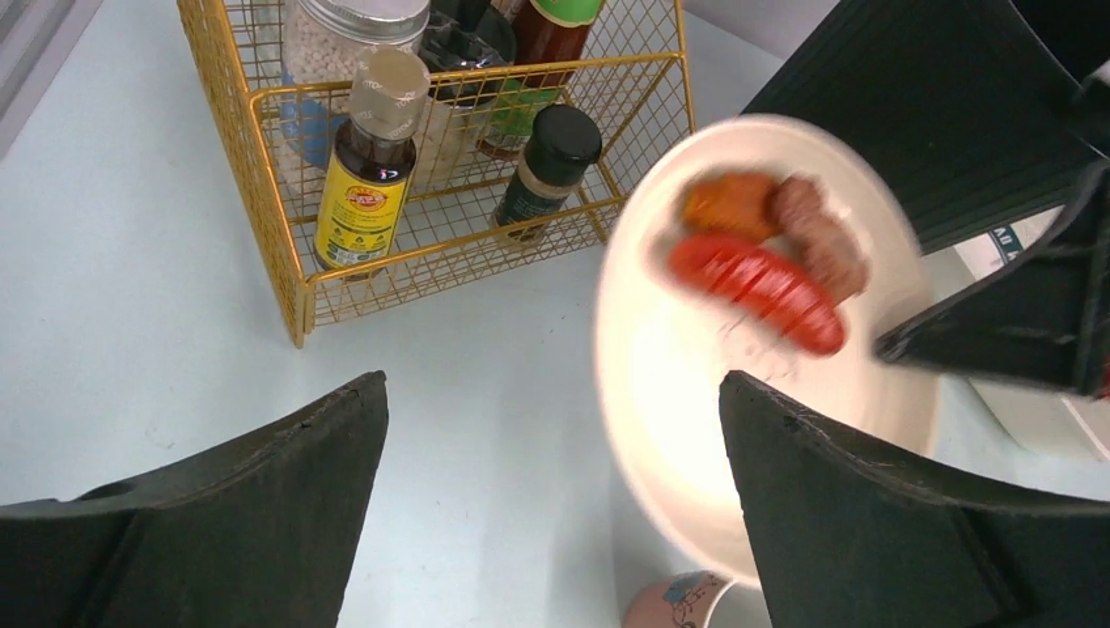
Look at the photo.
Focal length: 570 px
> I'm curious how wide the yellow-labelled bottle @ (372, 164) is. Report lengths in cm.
3.6 cm.
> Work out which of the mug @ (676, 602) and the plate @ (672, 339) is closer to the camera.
The plate.
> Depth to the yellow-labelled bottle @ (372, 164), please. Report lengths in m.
0.252 m.
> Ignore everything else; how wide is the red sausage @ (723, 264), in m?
0.027 m.
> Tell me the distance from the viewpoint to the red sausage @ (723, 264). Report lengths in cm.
23.6 cm.
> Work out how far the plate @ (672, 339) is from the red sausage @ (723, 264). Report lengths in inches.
1.5 in.
